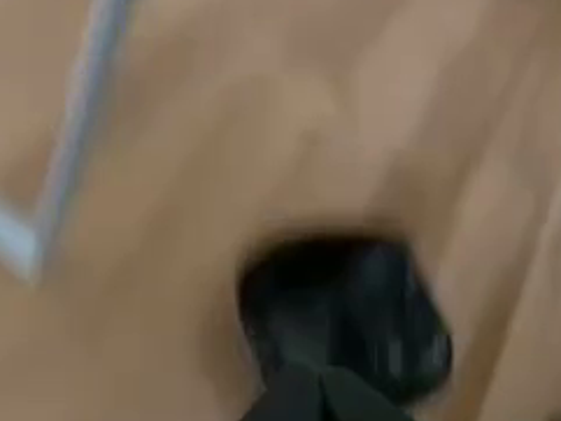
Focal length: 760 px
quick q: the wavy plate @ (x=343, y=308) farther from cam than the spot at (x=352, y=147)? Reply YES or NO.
NO

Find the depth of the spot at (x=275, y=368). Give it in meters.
0.264 meters

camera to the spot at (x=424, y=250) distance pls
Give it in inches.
14.1 inches

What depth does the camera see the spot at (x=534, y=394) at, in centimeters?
32.8 centimeters

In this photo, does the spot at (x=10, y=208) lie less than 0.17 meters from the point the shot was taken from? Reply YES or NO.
NO

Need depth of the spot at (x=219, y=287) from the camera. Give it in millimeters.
299 millimeters

